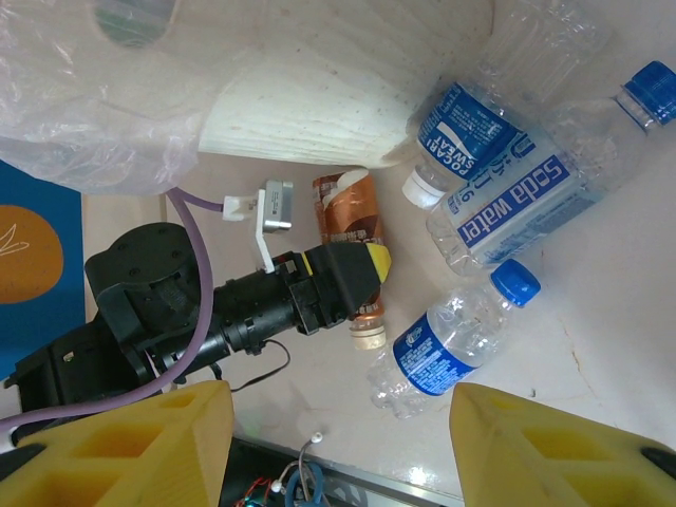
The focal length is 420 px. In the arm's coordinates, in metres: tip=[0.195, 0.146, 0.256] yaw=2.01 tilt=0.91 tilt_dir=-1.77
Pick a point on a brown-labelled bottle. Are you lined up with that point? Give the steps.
Brown-labelled bottle: pixel (345, 217)
Spot straight below the gripper: (614, 314)
Error right in the image: about -0.183 m
Error up in the image: about 0.071 m
Image right, in the arm's axes = (cos(yaw), sin(yaw)) = (cos(2.01), sin(2.01)) = (-0.425, 0.905)
Image up, in the arm's axes = (-sin(yaw), cos(yaw)) = (-0.905, -0.425)
Move = error right * image right + error up * image up = -0.183 * (-0.425, 0.905) + 0.071 * (-0.905, -0.425) = (0.014, -0.196) m
New position = tip + move = (0.195, 0.146) + (0.014, -0.196) = (0.209, -0.050) m
Length of the move = sqrt(0.014^2 + (-0.196)^2) = 0.196 m
Lined up (within 0.02 m)? 0.196 >= 0.02, so no
